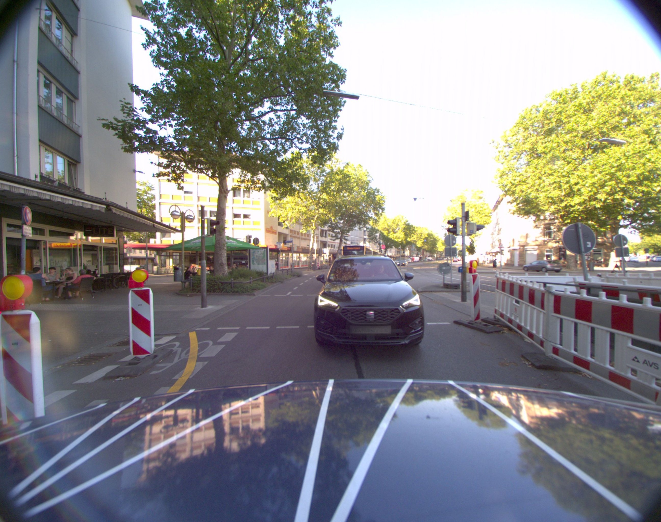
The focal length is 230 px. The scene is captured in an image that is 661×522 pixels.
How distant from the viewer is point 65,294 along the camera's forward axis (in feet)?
29.0

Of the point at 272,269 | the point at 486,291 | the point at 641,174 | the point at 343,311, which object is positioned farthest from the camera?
the point at 641,174

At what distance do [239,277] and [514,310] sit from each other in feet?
36.4

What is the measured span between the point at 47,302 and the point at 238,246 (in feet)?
25.5

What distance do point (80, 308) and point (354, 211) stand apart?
1455 inches

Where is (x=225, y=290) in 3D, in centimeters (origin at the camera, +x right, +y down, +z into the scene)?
(-473, 118, 1027)

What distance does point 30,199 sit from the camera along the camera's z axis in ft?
20.9

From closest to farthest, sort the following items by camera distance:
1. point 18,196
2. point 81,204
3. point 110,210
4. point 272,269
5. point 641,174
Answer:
point 18,196, point 81,204, point 110,210, point 272,269, point 641,174

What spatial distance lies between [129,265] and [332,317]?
2949 centimetres

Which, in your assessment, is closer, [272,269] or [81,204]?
[81,204]

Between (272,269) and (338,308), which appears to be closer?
(338,308)

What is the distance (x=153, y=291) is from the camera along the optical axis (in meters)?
12.5

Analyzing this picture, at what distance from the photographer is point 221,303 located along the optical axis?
914cm

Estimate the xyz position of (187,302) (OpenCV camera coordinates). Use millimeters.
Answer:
(-5806, 1562, 9349)

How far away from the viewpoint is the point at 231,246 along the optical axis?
1371 centimetres

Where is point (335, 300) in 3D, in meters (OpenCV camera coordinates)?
(0.06, 0.61, 3.88)

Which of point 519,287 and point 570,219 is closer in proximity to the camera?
point 519,287

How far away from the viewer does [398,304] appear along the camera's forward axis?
11.9 feet

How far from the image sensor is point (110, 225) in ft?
41.4

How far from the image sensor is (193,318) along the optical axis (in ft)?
22.5

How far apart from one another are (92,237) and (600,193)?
42.1m

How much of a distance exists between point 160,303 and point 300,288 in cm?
643

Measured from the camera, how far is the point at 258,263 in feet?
54.2
